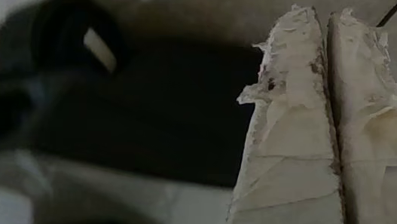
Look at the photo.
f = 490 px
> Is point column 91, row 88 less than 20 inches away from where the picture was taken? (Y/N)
Y
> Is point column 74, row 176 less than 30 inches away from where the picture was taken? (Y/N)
Y
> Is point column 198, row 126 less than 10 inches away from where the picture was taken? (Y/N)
N
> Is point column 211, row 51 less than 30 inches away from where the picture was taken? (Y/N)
Y
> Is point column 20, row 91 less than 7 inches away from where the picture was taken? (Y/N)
N
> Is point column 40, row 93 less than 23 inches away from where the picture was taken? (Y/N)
Y
